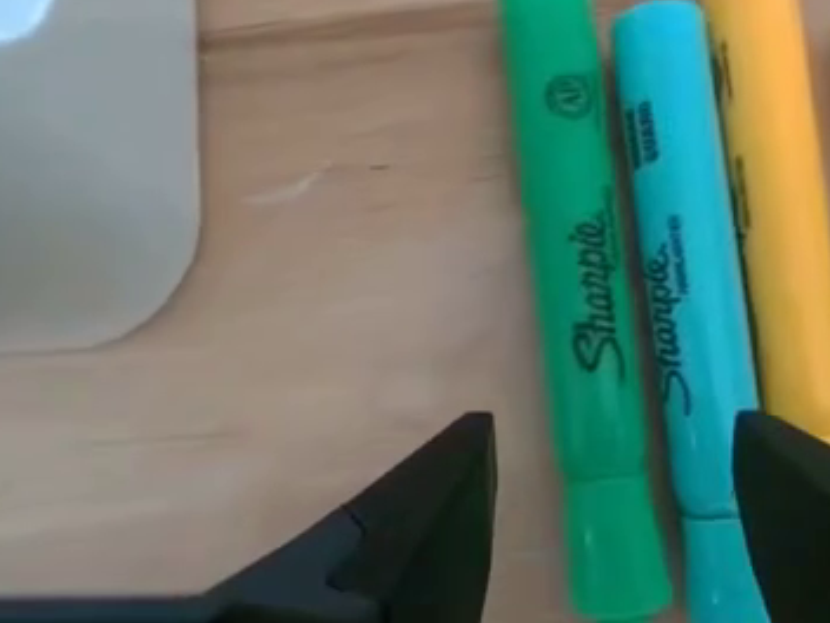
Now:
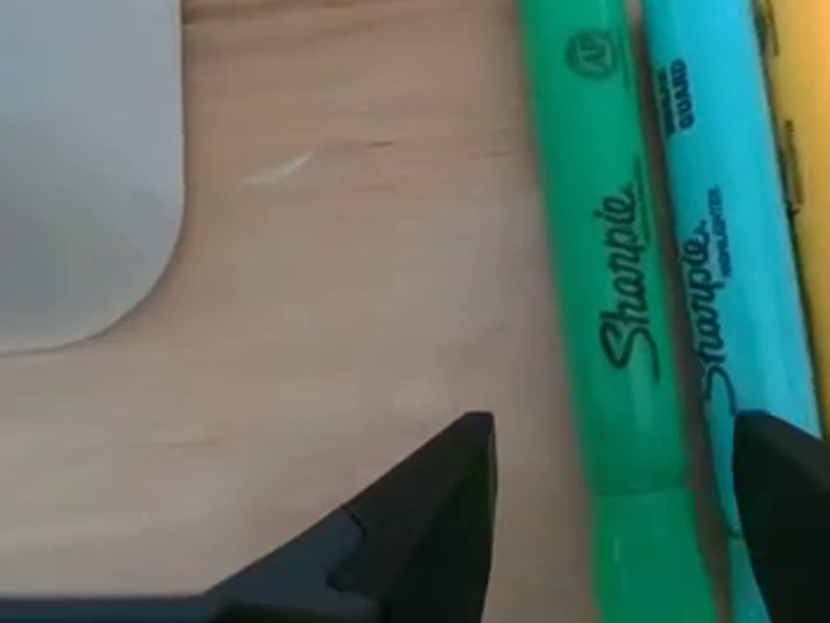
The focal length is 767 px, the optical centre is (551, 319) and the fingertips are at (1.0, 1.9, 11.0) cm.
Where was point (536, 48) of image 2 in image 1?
[519, 89]
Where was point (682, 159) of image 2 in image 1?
[647, 190]
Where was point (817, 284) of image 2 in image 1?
[761, 299]
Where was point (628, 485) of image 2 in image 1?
[596, 473]
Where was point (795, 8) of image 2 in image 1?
[747, 58]
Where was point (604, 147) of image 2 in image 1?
[579, 179]
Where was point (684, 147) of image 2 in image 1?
[649, 179]
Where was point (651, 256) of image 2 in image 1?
[619, 274]
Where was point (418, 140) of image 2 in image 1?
[412, 165]
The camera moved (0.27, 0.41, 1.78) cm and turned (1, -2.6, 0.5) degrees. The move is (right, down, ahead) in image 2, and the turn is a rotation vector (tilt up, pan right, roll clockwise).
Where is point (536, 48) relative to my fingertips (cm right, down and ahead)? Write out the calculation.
In image 1: (519, 89)
Lens distortion: small
Corrected for the turn = (519, 89) rotated by (-1, 2.6, -0.5) degrees = (552, 104)
Parallax in y = 104 − 48 = 56 px
Pixels from centre = 104 − 319 = -215 px
Depth = (focal length × move down − pixels from centre × move ahead) / parallax = (767 × 0.41 − (-215) × 1.78) / 56 = (314.47 − (-382.7)) / 56 = 697.17 / 56 = 12.4 cm
Right of the camera = (x − centre x) × depth / focal length = (536 − 551) × 12.4 / 767 = -0.2 cm
Down from the camera = (y − centre y) × depth / focal length = (48 − 319) × 12.4 / 767 = -4.4 cm
Offset = (right, down, depth) − fingertips = (-0.2, -4.4, 12.4) − (1.0, 1.9, 11.0) = (-1.2, -6.3, 1.4) cm
Is that point where the fingertips would close? no
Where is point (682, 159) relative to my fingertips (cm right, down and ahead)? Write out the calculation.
In image 1: (647, 190)
Lens distortion: small
Corrected for the turn = (647, 190) rotated by (-1, 2.6, -0.5) degrees = (681, 202)
Parallax in y = 202 − 159 = 43 px
Pixels from centre = 202 − 319 = -117 px
Depth = (focal length × move down − pixels from centre × move ahead) / parallax = (767 × 0.41 − (-117) × 1.78) / 43 = (314.47 − (-208.26)) / 43 = 522.73 / 43 = 12.2 cm
Right of the camera = (x − centre x) × depth / focal length = (682 − 551) × 12.2 / 767 = 2.1 cm
Down from the camera = (y − centre y) × depth / focal length = (159 − 319) × 12.2 / 767 = -2.5 cm
Offset = (right, down, depth) − fingertips = (2.1, -2.5, 12.2) − (1.0, 1.9, 11.0) = (1.1, -4.4, 1.2) cm
Is that point where the fingertips would close? no
